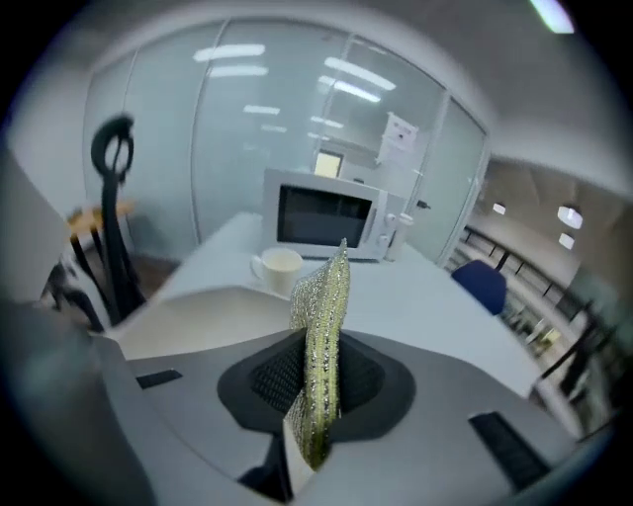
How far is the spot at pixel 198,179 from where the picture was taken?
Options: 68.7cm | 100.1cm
100.1cm
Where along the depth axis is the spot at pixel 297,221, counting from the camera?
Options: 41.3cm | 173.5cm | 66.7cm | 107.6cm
41.3cm
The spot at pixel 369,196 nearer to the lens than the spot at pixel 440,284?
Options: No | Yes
Yes
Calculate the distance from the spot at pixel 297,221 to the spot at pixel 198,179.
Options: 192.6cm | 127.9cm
127.9cm
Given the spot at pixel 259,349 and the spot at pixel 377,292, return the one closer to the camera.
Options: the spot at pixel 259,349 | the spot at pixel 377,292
the spot at pixel 259,349
